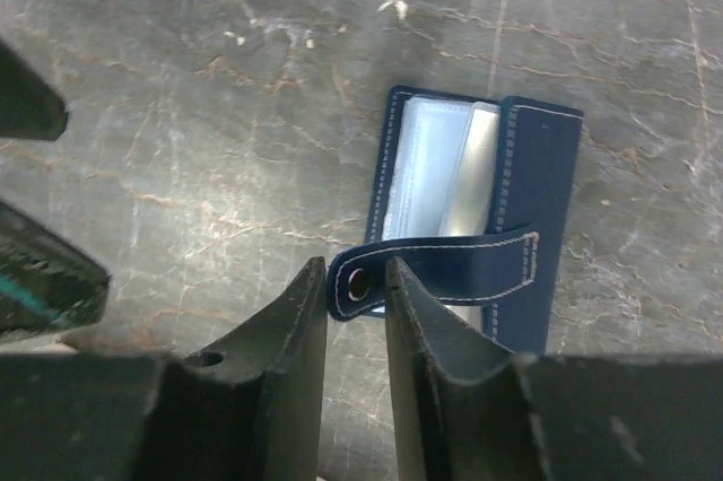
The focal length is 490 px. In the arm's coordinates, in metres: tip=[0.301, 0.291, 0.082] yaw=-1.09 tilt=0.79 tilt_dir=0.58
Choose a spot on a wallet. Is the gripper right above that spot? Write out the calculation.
Wallet: at (478, 154)
Where the gripper would land: (356, 266)
Offset right in the image ≈ 0.042 m
Offset up in the image ≈ 0.035 m
Image right, in the arm's axes = (cos(yaw), sin(yaw)) = (cos(-1.09), sin(-1.09)) = (0.462, -0.887)
Image up, in the arm's axes = (-sin(yaw), cos(yaw)) = (0.887, 0.462)
Move = offset right × image right + offset up × image up = 0.042 × (0.462, -0.887) + 0.035 × (0.887, 0.462) = (0.050, -0.021) m
Target = tip + move = (0.301, 0.291) + (0.050, -0.021) = (0.351, 0.270) m
Distance to move = √(0.050² + (-0.021)²) = 0.054 m
Lined up (within 0.02 m)? 0.054 ≥ 0.02, so no
